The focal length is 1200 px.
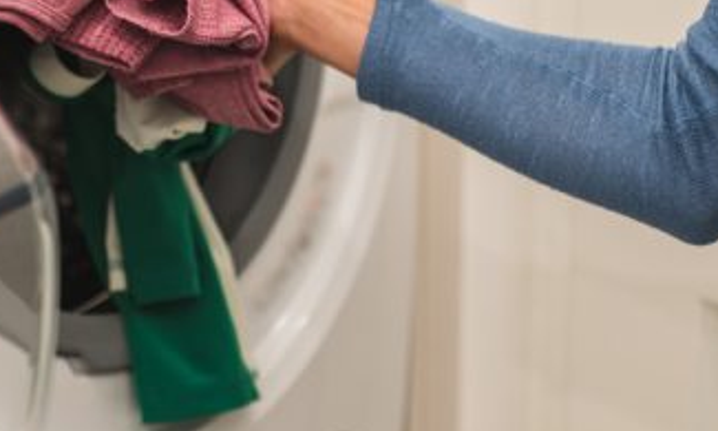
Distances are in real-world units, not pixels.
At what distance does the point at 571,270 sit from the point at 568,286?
0.7 inches

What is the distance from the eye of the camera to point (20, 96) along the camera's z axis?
0.90 metres

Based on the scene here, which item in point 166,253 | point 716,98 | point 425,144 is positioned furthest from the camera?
point 425,144

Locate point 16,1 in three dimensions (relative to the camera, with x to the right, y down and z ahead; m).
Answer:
(-0.19, -0.12, 0.64)

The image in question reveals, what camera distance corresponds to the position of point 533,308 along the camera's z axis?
119 cm

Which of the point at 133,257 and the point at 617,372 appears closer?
the point at 133,257

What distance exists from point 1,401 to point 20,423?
0.04m

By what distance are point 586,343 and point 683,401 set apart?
0.10 m

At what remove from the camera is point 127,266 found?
0.82 m

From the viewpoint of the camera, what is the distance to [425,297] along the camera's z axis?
3.86 ft

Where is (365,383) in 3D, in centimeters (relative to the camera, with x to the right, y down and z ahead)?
(1, 14, 105)

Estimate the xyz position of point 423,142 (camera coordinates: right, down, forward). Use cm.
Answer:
(6, -7, 112)

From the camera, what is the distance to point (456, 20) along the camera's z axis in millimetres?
710

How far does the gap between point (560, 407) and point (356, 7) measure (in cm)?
61

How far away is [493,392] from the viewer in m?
1.22

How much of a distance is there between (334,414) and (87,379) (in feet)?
0.92

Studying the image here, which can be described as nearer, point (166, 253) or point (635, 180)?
point (635, 180)

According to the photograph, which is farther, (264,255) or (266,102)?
(264,255)

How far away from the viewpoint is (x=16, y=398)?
0.58 meters

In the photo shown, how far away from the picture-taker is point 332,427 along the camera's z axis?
102 cm

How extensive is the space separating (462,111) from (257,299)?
29cm

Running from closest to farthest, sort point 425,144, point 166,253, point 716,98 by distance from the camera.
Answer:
point 716,98, point 166,253, point 425,144

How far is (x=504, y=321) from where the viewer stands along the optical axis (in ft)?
3.94
